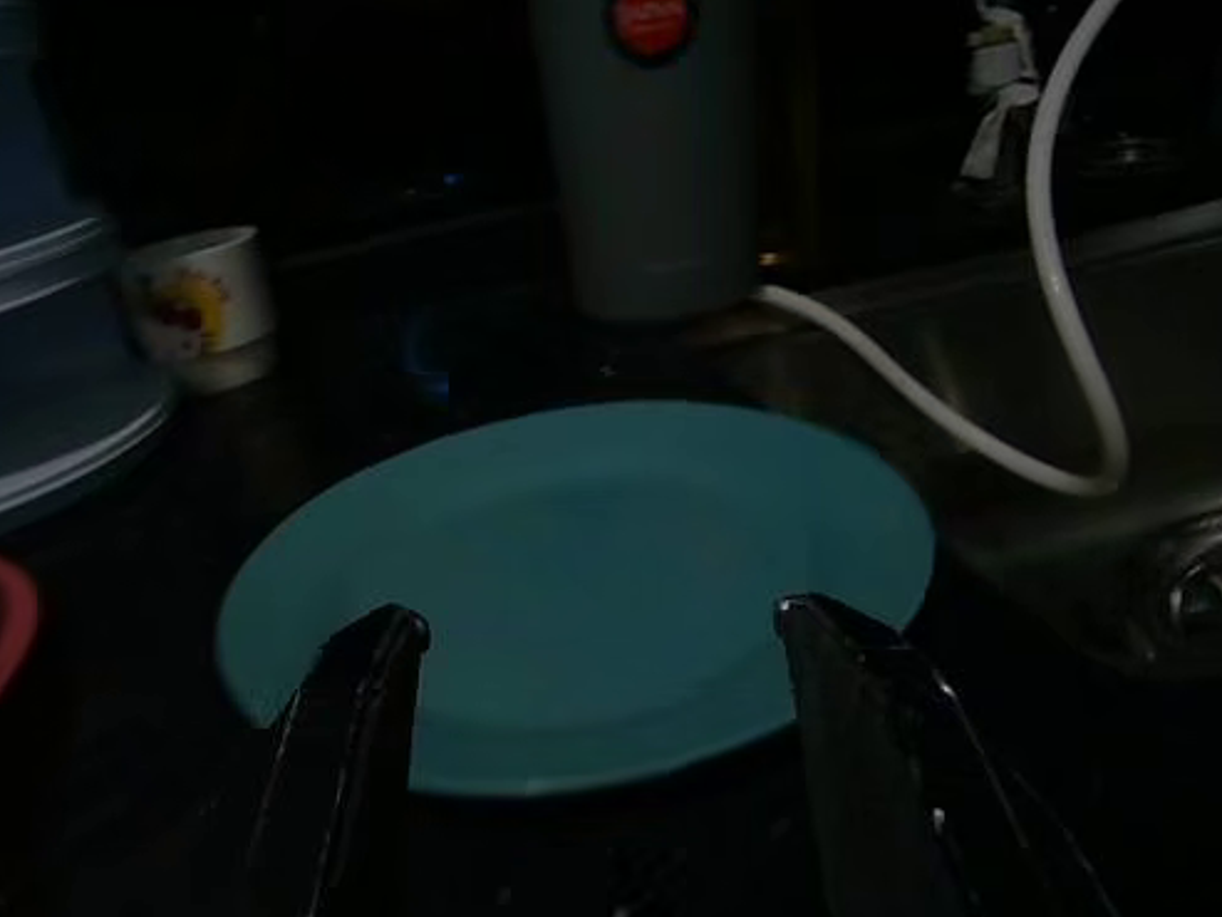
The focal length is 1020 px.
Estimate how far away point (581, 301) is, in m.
0.582
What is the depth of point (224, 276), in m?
0.552
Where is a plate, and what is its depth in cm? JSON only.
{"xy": [596, 558], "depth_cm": 33.1}
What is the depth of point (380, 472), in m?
0.386
